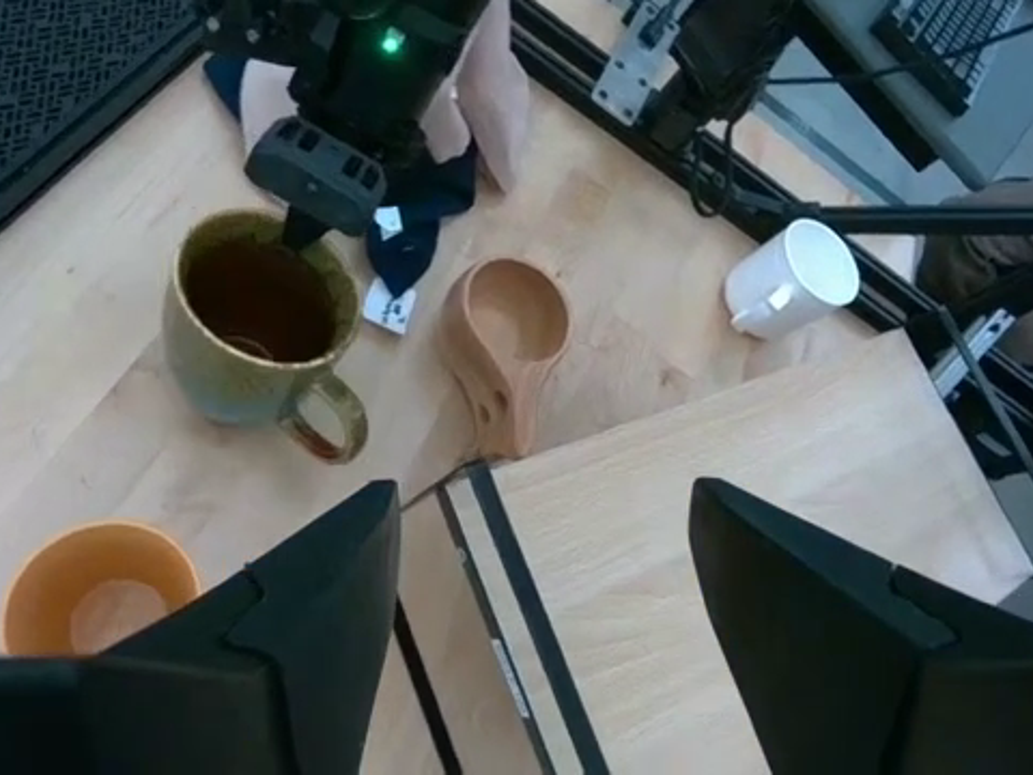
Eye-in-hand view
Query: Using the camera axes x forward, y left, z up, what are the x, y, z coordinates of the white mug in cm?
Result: (59.9, -26.5, 9.7)
